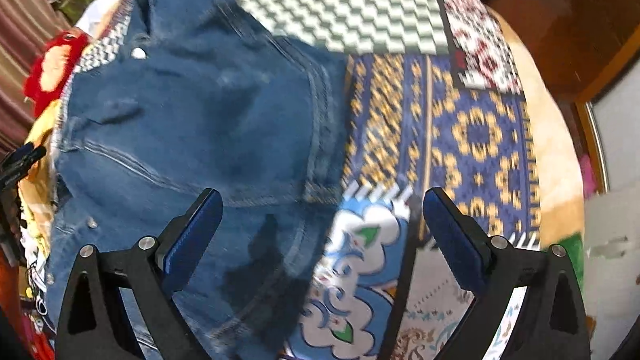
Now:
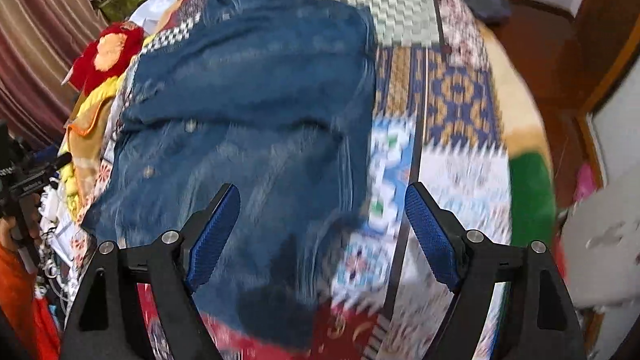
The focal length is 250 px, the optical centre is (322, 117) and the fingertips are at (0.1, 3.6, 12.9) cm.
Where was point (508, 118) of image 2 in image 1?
[546, 186]
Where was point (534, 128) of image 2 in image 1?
[577, 202]
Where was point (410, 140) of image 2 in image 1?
[400, 233]
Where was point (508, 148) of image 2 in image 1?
[542, 238]
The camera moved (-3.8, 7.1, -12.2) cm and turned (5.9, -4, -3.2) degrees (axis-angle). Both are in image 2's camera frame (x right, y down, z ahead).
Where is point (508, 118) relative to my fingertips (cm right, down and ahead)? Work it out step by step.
Same point in image 1: (546, 186)
Lens distortion: too large to triangulate
Depth by eye ≈ 23.3 cm
Right of the camera ≈ 21.8 cm
Down from the camera ≈ 0.2 cm
Offset = (right, down, depth) − fingertips = (21.8, 0.2, 23.3) − (0.1, 3.6, 12.9) = (21.7, -3.4, 10.4) cm
Would the fingertips close on that exact spot? no
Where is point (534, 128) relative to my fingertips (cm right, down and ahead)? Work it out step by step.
Same point in image 1: (577, 202)
Lens distortion: too large to triangulate
Depth by eye ≈ 21.0 cm
Right of the camera ≈ 24.6 cm
Down from the camera ≈ 1.3 cm
Offset = (right, down, depth) − fingertips = (24.6, 1.3, 21.0) − (0.1, 3.6, 12.9) = (24.5, -2.3, 8.1) cm
Would the fingertips close on that exact spot? no
